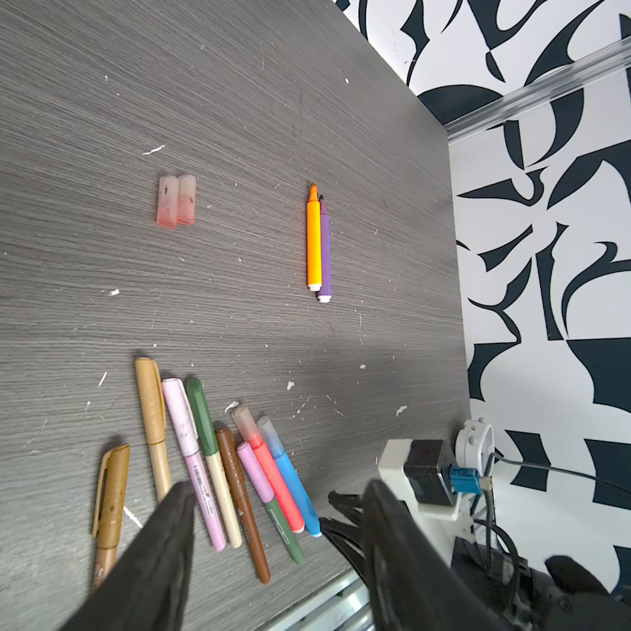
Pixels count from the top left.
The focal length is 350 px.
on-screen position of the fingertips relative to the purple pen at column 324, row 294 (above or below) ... Below
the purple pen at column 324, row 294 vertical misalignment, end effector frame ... Down: 8.8cm
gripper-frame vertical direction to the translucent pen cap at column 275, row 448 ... Down
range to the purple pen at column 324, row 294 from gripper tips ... 32.2cm
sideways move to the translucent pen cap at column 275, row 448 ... Right: 0.3cm
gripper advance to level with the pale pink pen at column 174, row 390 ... 15.0cm
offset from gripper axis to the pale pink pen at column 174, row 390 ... Left: 7.4cm, then down: 8.9cm
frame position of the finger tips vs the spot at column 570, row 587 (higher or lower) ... Higher
